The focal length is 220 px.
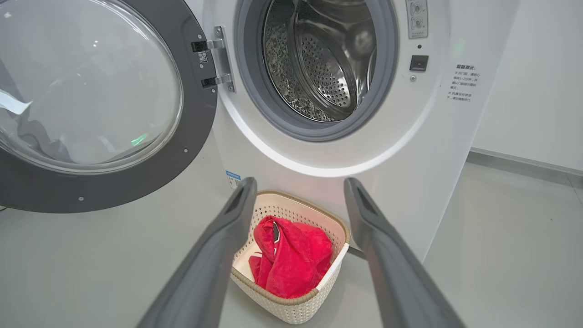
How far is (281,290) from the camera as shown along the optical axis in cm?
39.6

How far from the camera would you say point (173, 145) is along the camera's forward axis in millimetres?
448

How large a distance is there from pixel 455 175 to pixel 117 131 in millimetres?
547

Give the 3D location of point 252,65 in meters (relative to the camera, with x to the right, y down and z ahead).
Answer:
(-0.081, -0.210, 0.481)

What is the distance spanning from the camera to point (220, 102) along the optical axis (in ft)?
1.779

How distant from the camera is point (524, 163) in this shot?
801mm

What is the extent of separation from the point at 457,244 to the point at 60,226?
121.2 centimetres

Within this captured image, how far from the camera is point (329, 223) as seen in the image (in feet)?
1.647

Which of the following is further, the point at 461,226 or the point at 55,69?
the point at 461,226

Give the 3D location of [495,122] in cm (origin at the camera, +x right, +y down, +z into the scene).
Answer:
(70.5, -13.8, 74.0)

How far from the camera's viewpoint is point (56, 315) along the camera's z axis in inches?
18.47

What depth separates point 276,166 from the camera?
1.787 feet

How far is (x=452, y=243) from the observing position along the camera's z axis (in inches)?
22.63

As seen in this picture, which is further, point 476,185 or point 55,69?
point 476,185

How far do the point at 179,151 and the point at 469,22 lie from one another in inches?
19.83

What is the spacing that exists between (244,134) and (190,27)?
24.1 cm

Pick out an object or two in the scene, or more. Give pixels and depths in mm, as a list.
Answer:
- white wall [523, 90]: 652 mm
- bare steel drum [319, 59]: 726 mm
- basket [292, 310]: 368 mm
